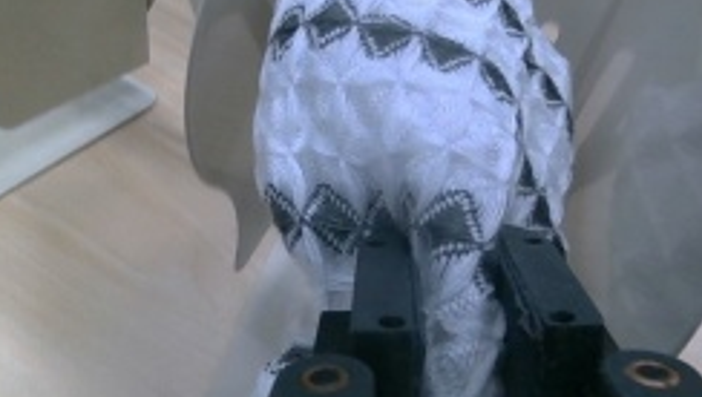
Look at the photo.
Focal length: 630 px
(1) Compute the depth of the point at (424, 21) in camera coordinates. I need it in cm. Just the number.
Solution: 11.0
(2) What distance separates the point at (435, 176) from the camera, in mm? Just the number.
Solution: 96
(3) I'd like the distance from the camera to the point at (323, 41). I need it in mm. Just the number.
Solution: 108
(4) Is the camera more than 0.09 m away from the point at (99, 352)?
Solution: Yep
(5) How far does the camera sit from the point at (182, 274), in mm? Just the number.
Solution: 250
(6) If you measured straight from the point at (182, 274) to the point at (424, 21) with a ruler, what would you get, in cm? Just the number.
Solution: 17.2
